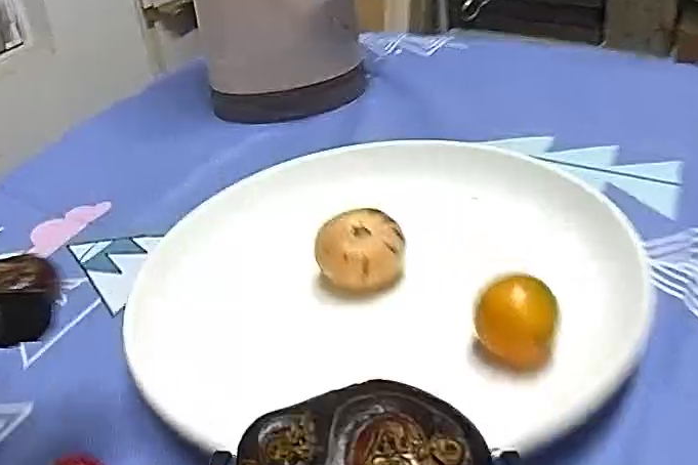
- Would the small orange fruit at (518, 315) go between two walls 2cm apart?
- nope
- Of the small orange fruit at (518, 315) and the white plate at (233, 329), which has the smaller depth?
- the small orange fruit
